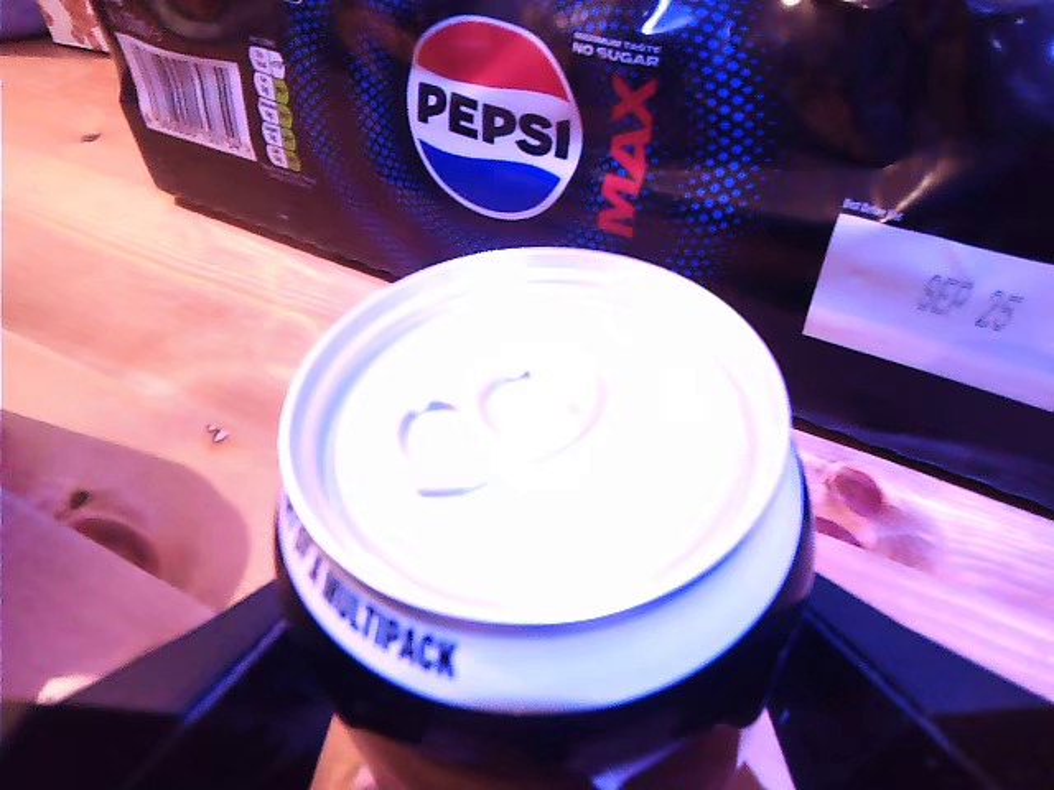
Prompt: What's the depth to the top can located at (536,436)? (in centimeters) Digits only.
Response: 7.8

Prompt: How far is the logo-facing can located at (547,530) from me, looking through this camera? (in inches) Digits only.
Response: 2.8

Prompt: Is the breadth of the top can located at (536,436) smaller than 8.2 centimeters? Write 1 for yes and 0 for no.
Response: 1

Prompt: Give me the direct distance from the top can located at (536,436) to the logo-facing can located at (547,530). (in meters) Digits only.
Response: 0.012

